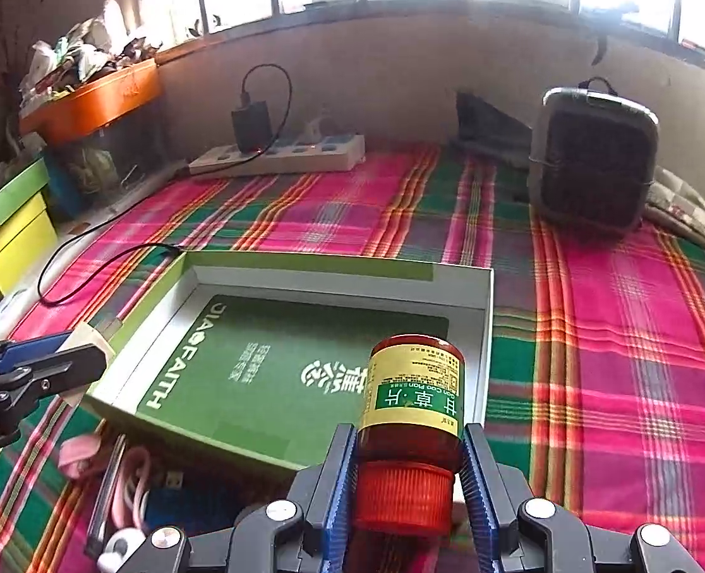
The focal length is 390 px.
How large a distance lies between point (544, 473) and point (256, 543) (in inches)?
6.15

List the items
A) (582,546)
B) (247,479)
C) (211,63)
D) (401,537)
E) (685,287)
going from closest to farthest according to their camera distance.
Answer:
1. (582,546)
2. (401,537)
3. (247,479)
4. (685,287)
5. (211,63)

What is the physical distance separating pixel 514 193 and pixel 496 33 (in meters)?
0.225

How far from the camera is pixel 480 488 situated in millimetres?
76

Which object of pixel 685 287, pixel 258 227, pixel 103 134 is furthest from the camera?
pixel 103 134

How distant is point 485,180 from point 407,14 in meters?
0.256

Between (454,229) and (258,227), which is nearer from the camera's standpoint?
(454,229)

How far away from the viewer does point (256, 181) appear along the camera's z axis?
0.492 metres

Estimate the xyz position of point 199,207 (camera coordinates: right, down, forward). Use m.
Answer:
(-0.194, -0.103, 0.459)

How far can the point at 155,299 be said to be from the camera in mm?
274

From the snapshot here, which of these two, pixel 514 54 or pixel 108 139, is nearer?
pixel 514 54

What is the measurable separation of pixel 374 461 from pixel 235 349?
0.182 metres

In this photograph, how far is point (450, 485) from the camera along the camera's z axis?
0.300 ft

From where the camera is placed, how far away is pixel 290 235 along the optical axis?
0.361 m

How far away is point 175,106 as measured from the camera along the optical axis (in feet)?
1.991

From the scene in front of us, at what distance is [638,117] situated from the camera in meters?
0.241

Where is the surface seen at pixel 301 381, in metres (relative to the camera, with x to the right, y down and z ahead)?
(-0.031, 0.056, 0.227)

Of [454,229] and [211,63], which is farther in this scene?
[211,63]

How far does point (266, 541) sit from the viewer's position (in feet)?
0.206

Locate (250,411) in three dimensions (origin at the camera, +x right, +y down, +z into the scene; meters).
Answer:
(-0.061, 0.071, 0.214)

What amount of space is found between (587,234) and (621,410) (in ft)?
0.652

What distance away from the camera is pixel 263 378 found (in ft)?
0.761

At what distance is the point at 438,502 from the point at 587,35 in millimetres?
527
